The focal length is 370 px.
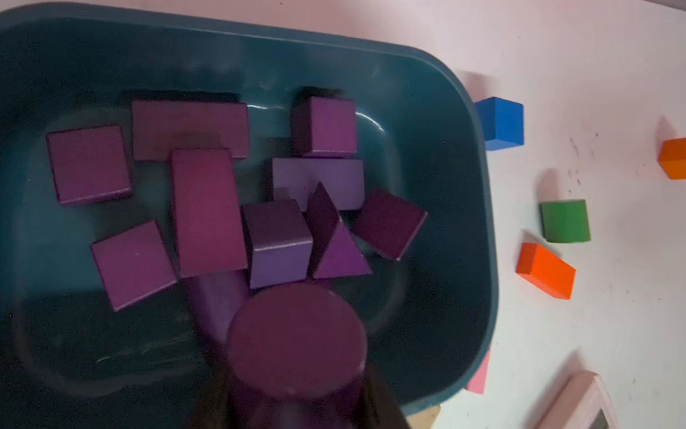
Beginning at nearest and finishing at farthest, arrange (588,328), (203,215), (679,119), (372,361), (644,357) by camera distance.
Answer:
(203,215)
(372,361)
(588,328)
(644,357)
(679,119)

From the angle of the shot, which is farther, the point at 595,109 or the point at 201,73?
the point at 595,109

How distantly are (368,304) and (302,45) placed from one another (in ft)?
0.503

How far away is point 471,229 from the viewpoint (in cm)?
21.7

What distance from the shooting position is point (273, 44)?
0.504 feet

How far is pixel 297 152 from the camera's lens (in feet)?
0.701

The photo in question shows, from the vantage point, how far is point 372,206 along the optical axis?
0.730 ft

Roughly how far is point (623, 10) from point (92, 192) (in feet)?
1.709

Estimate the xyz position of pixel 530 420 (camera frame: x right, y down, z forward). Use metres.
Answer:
(0.139, 0.145, 0.326)

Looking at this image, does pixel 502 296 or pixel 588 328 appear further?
pixel 588 328

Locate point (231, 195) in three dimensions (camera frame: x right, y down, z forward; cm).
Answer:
(-5.3, -0.9, 16.7)

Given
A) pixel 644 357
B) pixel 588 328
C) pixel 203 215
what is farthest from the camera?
pixel 644 357

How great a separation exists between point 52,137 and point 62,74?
3.0 cm

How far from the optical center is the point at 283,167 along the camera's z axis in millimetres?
202

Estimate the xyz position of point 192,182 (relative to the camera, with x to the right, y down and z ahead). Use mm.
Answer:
(-69, -14, 161)

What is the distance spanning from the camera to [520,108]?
0.288 m

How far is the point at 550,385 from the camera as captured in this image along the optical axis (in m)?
0.339

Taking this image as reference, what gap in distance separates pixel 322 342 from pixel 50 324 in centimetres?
15.6

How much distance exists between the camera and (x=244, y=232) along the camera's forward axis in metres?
0.179

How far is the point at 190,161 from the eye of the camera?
164mm

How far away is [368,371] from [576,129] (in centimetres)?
35.9

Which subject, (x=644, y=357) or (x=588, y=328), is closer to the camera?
(x=588, y=328)

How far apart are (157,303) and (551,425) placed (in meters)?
0.301
